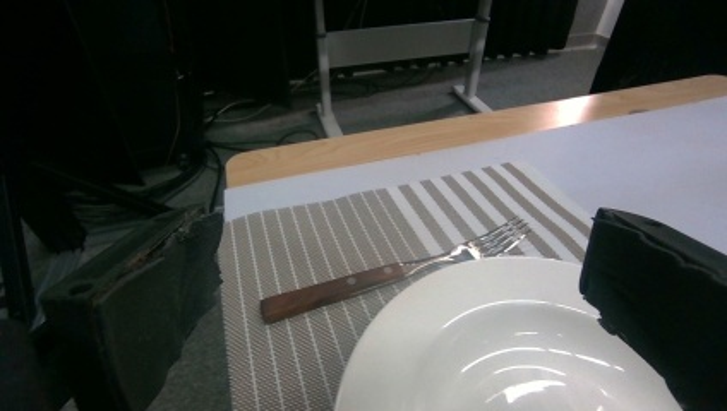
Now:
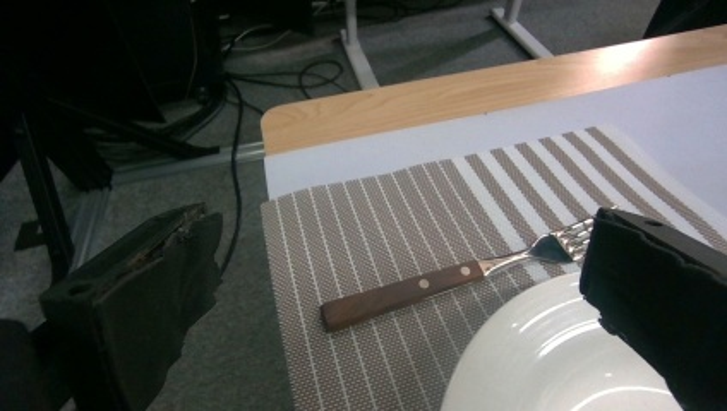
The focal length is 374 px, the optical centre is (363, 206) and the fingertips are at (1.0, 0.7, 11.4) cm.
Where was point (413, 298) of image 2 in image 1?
[342, 293]
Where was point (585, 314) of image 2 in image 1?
[485, 298]
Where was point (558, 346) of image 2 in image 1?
[456, 321]
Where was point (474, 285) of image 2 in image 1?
[396, 283]
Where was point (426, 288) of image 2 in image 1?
[352, 284]
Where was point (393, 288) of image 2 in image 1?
[325, 285]
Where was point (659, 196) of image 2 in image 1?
[557, 212]
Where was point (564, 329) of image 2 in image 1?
[465, 309]
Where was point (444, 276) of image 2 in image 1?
[370, 275]
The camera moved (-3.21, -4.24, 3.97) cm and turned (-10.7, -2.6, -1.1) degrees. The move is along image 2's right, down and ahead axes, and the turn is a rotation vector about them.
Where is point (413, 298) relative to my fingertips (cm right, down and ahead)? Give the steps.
Same point in image 1: (342, 293)
Lens distortion: small
Corrected for the turn = (342, 293) rotated by (10.7, 2.6, 1.1) degrees = (358, 221)
Disparity in y = 221 - 298 = -77 px
Pixels from centre = 221 - 206 = 15 px
Depth = (focal length × move down - pixels from centre × move ahead) / disparity = (374 × (-4.24) - 15 × 3.97) / (-77) = (-1585.76 - 59.55) / (-77) = -1645.31 / (-77) = 21.4 cm
Right of the camera = (x - centre x) × depth / focal length = (413 - 363) × 21.4 / 374 = 2.9 cm
Down from the camera = (y - centre y) × depth / focal length = (298 - 206) × 21.4 / 374 = 5.3 cm
From the fingertips = (right, down, depth) - fingertips = (2.9, 5.3, 21.4) - (1.0, 0.7, 11.4) = (1.9, 4.6, 10.0) cm
Would the fingertips close on that exact spot? no
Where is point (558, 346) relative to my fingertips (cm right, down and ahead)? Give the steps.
Same point in image 1: (456, 321)
Lens distortion: small
Corrected for the turn = (456, 321) rotated by (10.7, 2.6, 1.1) degrees = (469, 251)
Disparity in y = 251 - 346 = -95 px
Pixels from centre = 251 - 206 = 45 px
Depth = (focal length × move down - pixels from centre × move ahead) / disparity = (374 × (-4.24) - 45 × 3.97) / (-95) = (-1585.76 - 178.65) / (-95) = -1764.41 / (-95) = 18.6 cm
Right of the camera ≈ 9.8 cm
Down from the camera ≈ 7.1 cm
From the fingertips = (right, down, depth) - fingertips = (9.8, 7.1, 18.6) - (1.0, 0.7, 11.4) = (8.8, 6.4, 7.2) cm
Would the fingertips close on that exact spot? no
